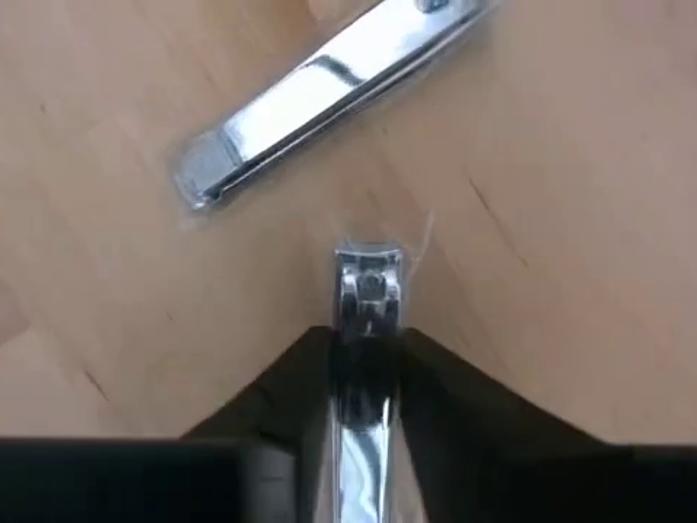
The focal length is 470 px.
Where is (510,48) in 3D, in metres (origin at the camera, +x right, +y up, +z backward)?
(0.035, 0.046, -0.103)

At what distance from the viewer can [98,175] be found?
102 mm

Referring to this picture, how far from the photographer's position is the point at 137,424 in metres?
0.11

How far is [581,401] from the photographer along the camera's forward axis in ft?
0.35

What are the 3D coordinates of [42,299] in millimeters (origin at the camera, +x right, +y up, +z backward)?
(-70, -9, -103)

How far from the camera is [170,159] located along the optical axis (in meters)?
0.10

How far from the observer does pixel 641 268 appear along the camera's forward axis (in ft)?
0.35

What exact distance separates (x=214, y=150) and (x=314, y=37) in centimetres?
3.3

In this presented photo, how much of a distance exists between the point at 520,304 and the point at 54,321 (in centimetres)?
10.5

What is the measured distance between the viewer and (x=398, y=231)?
104 mm

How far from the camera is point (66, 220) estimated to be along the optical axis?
0.10m

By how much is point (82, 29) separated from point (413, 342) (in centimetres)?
9.7

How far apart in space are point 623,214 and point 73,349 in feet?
0.42

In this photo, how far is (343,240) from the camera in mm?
104

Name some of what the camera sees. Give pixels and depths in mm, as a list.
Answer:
- small silvery nail clipper (368, 284): 98 mm
